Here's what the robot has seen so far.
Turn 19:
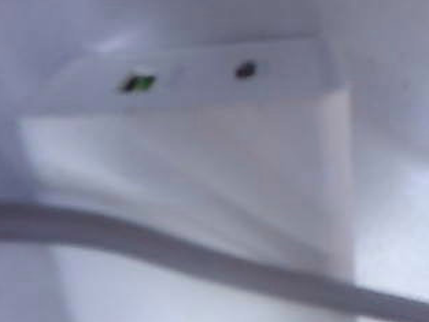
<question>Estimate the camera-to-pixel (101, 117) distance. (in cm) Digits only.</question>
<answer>9.2</answer>
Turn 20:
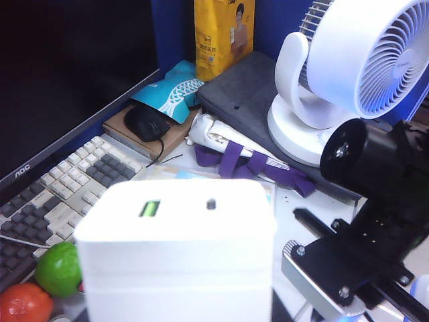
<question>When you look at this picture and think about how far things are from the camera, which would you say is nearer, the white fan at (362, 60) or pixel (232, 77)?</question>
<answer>white fan at (362, 60)</answer>
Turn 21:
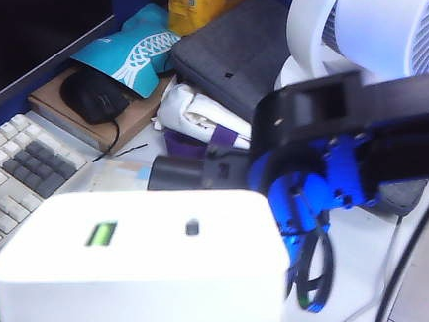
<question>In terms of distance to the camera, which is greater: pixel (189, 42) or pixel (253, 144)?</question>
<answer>pixel (189, 42)</answer>
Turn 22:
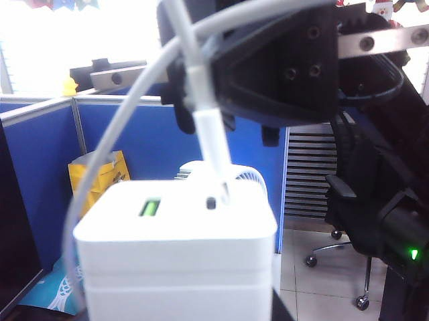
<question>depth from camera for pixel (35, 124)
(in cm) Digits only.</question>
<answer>74.9</answer>
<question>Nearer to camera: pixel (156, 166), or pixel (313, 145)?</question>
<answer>pixel (156, 166)</answer>
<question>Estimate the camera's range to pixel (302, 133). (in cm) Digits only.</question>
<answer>222.0</answer>
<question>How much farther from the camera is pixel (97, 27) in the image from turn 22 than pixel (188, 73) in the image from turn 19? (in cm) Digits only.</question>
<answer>196.3</answer>
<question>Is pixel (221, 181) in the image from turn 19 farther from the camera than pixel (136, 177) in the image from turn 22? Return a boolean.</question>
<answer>false</answer>
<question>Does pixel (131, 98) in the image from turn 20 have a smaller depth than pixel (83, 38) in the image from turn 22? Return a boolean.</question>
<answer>true</answer>
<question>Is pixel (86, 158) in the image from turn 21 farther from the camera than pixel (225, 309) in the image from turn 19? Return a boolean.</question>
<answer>true</answer>
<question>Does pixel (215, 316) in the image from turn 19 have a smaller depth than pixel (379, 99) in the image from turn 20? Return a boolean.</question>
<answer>true</answer>
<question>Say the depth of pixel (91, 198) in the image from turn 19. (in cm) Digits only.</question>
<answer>9.5</answer>
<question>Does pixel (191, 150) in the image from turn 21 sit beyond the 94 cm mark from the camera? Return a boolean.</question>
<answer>false</answer>
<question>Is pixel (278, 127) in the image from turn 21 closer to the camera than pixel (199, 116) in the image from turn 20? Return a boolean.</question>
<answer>true</answer>
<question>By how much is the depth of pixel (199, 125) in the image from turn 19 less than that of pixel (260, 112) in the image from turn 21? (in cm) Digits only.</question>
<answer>18.6</answer>
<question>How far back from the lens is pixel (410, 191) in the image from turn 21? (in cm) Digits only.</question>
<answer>61.4</answer>
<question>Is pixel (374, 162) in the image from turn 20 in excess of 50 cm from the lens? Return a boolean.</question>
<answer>false</answer>
